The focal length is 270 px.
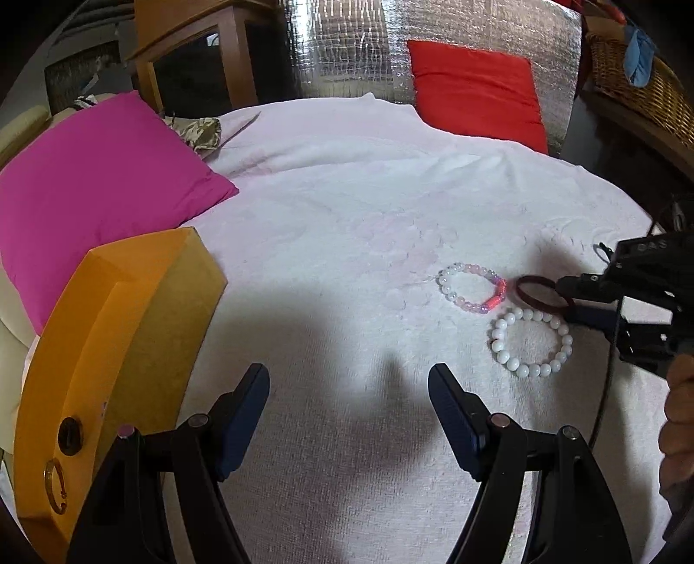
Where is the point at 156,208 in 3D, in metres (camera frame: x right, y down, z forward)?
(-0.254, -0.119, 0.275)

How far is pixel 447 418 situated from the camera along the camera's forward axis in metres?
0.089

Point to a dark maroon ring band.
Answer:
(538, 306)

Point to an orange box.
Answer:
(109, 326)

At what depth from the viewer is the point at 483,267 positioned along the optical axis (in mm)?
208

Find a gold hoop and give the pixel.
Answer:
(52, 486)

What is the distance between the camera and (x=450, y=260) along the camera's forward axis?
21.6cm

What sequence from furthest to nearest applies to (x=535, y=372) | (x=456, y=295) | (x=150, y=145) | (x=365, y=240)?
(x=150, y=145), (x=365, y=240), (x=456, y=295), (x=535, y=372)

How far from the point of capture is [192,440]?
0.204ft

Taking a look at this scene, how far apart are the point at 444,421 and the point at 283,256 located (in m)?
0.193

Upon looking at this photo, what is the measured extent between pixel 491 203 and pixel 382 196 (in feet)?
0.434

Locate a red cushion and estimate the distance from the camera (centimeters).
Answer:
(477, 87), 49.2 centimeters

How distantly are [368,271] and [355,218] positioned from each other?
0.078 m

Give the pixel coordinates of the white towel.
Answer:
(347, 208)

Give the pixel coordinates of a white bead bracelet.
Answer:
(499, 343)

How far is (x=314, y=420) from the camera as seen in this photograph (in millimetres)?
143

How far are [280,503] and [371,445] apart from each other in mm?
62

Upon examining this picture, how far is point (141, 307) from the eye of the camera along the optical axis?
0.686ft

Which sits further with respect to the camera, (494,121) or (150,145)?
(494,121)

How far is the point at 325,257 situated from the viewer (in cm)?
23.0

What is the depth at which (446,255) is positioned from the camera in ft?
0.723

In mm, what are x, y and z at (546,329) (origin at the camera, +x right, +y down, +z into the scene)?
(157, 24, 165)

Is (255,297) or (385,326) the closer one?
(385,326)
